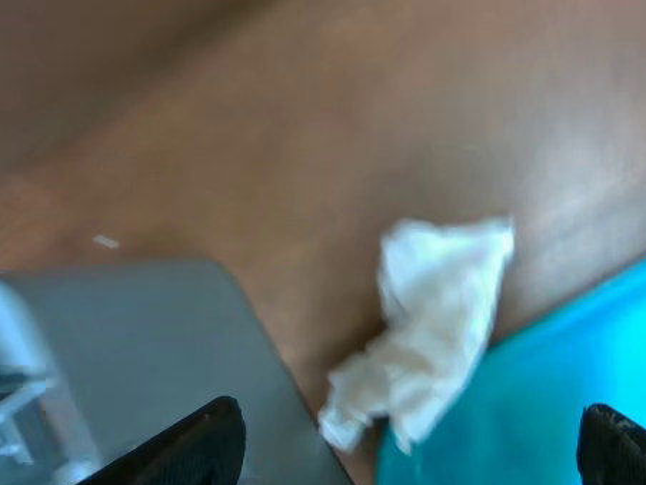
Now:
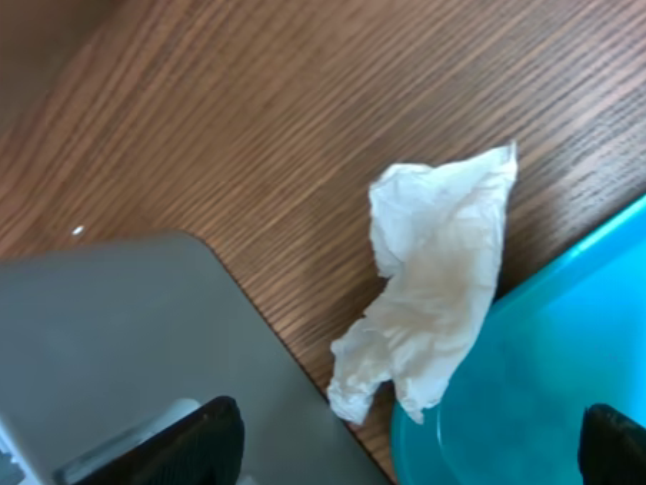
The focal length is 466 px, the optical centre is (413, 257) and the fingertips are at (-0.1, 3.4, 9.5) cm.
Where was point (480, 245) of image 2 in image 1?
[477, 305]
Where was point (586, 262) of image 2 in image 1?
[561, 330]
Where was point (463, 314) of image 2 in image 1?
[457, 362]
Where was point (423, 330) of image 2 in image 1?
[420, 371]
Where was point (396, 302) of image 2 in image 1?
[398, 345]
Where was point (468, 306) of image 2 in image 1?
[461, 356]
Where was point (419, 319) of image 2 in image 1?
[417, 362]
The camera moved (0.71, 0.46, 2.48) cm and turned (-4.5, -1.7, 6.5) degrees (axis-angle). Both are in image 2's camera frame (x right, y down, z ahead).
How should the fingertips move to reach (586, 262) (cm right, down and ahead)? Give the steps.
Match in image 1: (561, 330)
Lens distortion: small, but there's too little parallax to triangulate reliably
Estimated depth ≈ 16.3 cm
Right of the camera = (x - centre x) * depth / focal length = (586 - 413) * 16.3 / 466 = 6.1 cm
Down from the camera = (y - centre y) * depth / focal length = (262 - 257) * 16.3 / 466 = 0.2 cm
From the fingertips = (right, down, depth) - fingertips = (6.1, 0.2, 16.3) - (-0.1, 3.4, 9.5) = (6.2, -3.2, 6.8) cm
Would the fingertips close on that exact spot? no
